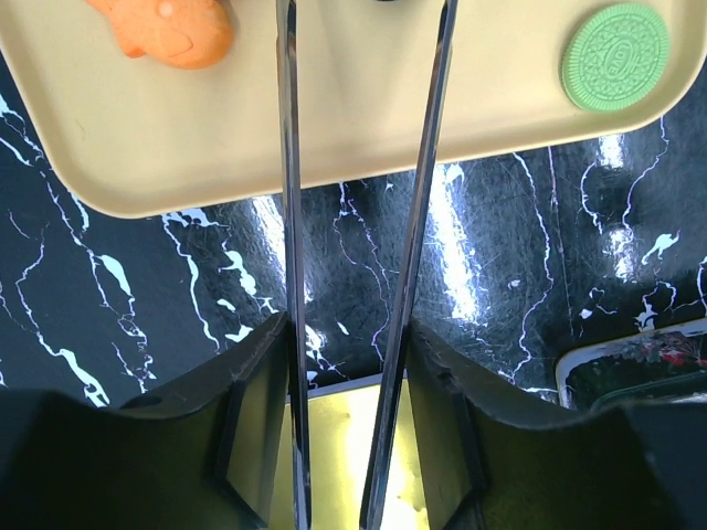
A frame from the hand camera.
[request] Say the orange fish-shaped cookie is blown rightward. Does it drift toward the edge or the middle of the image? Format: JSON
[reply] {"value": "the middle"}
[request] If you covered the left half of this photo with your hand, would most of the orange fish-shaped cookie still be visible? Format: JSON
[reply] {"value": "no"}
